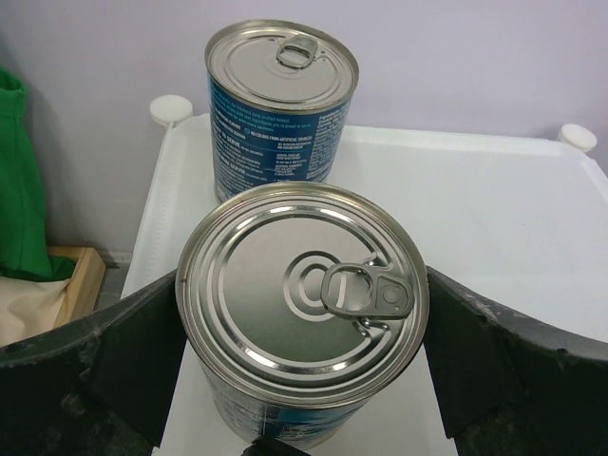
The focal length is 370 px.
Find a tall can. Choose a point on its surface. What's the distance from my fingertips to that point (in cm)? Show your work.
Where the fingertips would meet: at (303, 275), depth: about 14.9 cm
Tall can: at (283, 80), depth: about 20.2 cm
Forward = object depth - fingertip depth = 20.2 - 14.9 = 5.3 cm
Right of the fingertips: about -1.2 cm
Down from the fingertips: about -10.0 cm
Distance = sqrt(forward^2 + right^2 + down^2) = sqrt(5.3^2 + (-1.2)^2 + (-10.0)^2) = 11.4 cm
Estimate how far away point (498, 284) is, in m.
0.266
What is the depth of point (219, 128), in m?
0.211
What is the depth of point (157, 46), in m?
0.320
